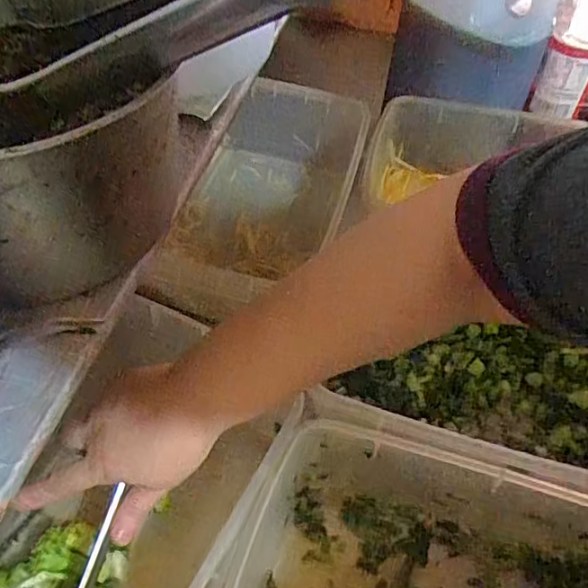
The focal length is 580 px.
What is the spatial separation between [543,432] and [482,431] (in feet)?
0.181

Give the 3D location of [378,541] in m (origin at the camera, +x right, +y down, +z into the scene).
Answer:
(0.070, 0.205, 0.481)

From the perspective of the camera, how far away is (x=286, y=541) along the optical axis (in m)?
0.474

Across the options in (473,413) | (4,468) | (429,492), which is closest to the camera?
(4,468)

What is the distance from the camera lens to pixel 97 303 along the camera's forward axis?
30.6 centimetres

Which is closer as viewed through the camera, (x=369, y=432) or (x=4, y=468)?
(x=4, y=468)

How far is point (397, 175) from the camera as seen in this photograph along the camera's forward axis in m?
0.789

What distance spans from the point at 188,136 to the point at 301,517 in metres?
0.320

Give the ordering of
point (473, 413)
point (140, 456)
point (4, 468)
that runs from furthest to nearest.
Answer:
point (473, 413) → point (140, 456) → point (4, 468)

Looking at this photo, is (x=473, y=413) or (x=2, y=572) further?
(x=473, y=413)

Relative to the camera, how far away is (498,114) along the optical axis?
726 mm

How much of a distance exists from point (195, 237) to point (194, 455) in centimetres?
34.3

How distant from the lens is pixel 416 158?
0.836 m

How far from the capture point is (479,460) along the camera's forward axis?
41.6 centimetres

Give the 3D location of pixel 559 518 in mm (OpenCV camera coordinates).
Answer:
(193, 163, 422)

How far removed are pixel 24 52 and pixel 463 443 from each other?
1.241 feet

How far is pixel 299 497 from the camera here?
494 mm

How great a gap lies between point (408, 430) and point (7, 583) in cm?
32.1

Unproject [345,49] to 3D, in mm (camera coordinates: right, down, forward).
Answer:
(88, -414, 984)

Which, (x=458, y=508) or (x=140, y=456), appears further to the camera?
(x=458, y=508)

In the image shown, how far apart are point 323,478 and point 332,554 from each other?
0.059m

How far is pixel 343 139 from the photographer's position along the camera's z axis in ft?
2.617

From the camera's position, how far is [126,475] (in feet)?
1.311
